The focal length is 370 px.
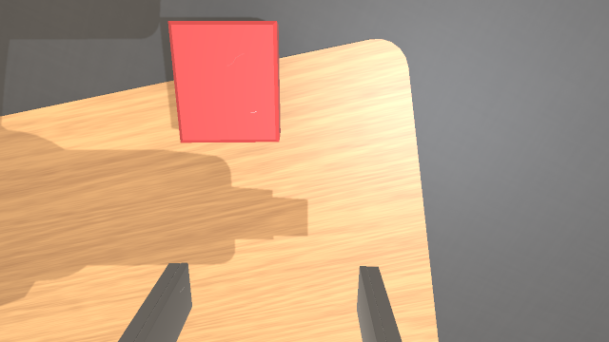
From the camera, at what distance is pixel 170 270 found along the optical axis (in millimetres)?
111

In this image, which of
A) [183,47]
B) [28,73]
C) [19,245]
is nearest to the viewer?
[183,47]

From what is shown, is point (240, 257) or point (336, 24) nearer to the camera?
point (336, 24)

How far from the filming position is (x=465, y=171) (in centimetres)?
15.9

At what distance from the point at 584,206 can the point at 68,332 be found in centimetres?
24.4

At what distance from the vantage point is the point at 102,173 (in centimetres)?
15.3

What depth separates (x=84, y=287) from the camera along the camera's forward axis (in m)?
0.168

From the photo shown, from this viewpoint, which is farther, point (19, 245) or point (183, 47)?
point (19, 245)

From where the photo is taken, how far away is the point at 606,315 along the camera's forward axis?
0.184 m

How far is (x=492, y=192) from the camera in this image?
162mm

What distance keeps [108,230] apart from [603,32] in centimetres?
21.7

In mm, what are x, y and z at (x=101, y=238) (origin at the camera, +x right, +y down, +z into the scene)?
(-88, 30, 162)

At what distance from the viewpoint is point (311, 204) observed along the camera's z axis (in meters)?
0.160

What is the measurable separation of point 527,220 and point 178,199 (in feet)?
0.507

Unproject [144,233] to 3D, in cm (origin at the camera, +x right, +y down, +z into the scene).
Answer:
(-7.0, 2.7, 16.1)

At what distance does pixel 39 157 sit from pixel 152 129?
0.048 meters

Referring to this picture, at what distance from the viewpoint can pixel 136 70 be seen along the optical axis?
0.142 meters
